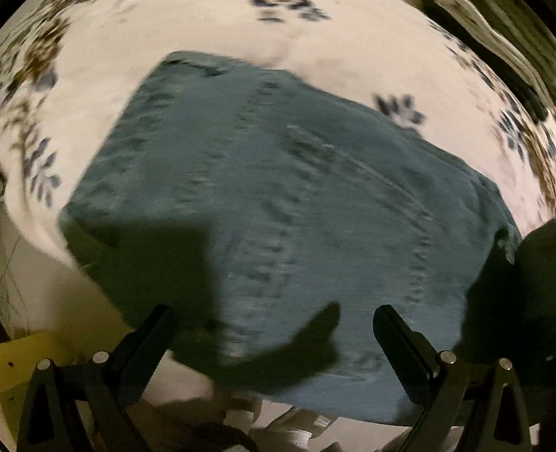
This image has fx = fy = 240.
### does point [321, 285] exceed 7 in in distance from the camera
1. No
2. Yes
1

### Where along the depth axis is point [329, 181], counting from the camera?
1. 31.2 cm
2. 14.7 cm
2

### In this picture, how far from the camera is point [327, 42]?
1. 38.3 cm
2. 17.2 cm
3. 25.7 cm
2

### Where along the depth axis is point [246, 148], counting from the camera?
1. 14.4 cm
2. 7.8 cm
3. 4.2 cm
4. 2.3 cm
1

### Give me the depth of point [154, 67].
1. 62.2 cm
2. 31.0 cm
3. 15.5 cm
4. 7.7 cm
3

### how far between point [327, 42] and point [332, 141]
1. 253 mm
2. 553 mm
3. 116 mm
3

